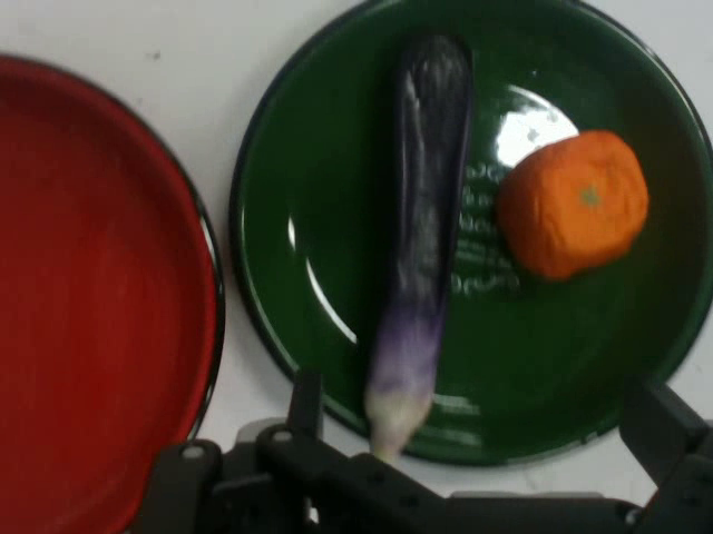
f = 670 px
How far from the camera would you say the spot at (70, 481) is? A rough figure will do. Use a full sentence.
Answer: The camera sees the spot at (70, 481) at a depth of 309 mm.
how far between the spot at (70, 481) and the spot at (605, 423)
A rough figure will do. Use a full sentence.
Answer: A string stretched from the spot at (70, 481) to the spot at (605, 423) would measure 241 mm.
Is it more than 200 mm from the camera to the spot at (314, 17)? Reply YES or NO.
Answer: YES
